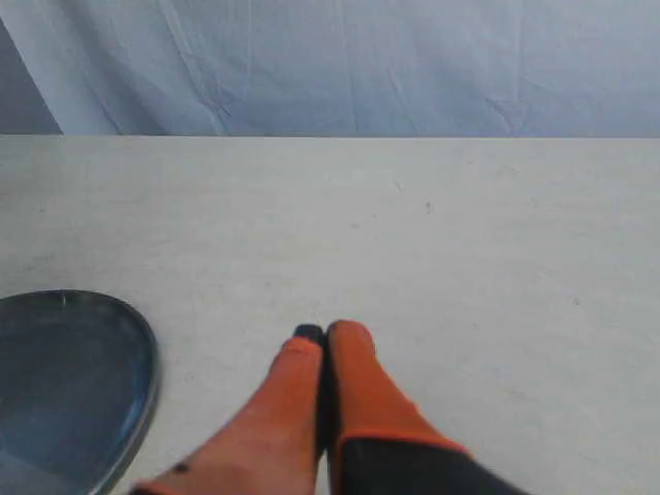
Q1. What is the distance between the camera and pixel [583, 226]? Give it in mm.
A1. 452

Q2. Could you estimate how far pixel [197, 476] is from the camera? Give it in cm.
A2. 6.2

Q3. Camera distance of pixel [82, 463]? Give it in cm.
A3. 31.1

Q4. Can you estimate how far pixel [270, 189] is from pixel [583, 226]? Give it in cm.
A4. 32.1

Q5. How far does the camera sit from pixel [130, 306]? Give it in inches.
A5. 16.5

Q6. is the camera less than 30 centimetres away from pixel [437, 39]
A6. no

